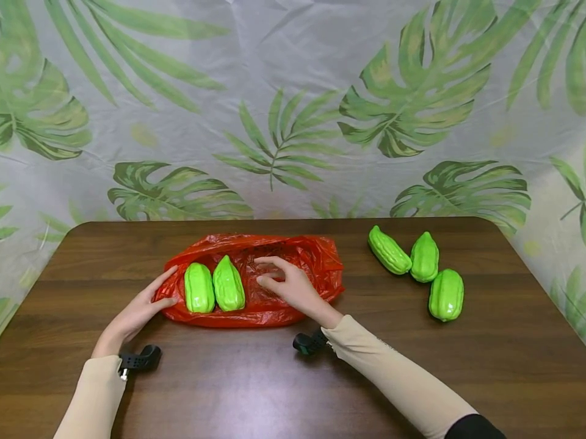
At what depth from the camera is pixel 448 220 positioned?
75.3cm

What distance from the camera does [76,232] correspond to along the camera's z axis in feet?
2.117

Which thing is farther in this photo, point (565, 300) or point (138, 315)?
point (565, 300)

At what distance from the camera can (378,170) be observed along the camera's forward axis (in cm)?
59.8

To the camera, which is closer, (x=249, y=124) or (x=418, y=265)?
(x=249, y=124)

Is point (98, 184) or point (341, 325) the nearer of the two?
point (341, 325)

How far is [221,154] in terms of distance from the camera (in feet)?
1.748

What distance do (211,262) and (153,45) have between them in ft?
1.354

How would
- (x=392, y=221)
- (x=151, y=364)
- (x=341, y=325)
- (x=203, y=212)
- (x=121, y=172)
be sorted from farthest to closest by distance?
(x=392, y=221) > (x=203, y=212) > (x=121, y=172) > (x=151, y=364) > (x=341, y=325)

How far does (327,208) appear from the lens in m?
0.678

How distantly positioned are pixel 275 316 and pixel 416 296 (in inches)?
10.72

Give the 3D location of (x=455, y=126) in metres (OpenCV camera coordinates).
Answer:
(0.279, -0.178, 0.521)

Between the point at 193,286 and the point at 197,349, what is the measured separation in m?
0.115

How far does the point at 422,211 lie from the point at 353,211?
166 millimetres

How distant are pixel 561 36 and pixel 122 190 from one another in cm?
76.1

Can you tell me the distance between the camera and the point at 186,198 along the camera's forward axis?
62.5 cm

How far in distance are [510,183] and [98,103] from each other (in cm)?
78.2

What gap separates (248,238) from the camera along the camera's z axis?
23.24 inches

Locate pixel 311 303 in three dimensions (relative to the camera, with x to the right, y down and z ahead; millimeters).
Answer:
(26, 137, 434)

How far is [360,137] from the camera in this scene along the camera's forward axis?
51.0 centimetres

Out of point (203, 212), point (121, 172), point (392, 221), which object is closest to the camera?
point (121, 172)

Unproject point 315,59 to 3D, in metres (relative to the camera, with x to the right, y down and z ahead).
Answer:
(0.030, -0.241, 0.404)

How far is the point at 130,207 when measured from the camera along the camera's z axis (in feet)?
2.110
